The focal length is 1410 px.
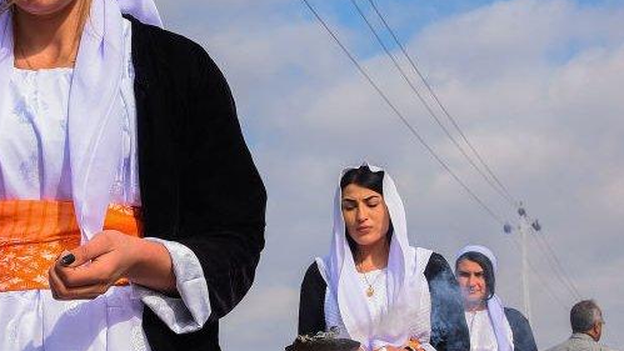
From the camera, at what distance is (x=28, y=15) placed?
8.79ft

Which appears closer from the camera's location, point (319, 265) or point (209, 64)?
point (209, 64)

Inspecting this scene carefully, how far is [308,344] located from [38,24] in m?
3.74

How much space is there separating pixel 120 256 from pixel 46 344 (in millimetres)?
245

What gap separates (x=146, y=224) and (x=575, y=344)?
1067 cm

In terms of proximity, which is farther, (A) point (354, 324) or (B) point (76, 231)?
(A) point (354, 324)

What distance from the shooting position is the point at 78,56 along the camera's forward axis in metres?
2.58

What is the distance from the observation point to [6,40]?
267cm

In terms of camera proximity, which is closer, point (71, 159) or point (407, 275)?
point (71, 159)

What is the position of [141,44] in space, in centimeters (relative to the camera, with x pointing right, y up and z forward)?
(-33, 25, 268)

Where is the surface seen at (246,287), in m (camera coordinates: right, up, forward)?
(-0.12, -0.21, 2.58)

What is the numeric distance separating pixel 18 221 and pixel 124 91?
0.32 m

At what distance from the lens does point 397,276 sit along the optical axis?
25.9 ft

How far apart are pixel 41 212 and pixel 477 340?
758 cm

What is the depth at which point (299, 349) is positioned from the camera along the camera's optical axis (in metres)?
6.28

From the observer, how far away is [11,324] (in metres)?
2.38

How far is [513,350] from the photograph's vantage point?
32.5ft

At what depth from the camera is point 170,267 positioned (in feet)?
7.85

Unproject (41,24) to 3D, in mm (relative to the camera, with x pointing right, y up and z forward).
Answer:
(-515, 289, 2669)

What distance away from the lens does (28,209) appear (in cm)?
246

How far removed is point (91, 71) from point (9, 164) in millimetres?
229
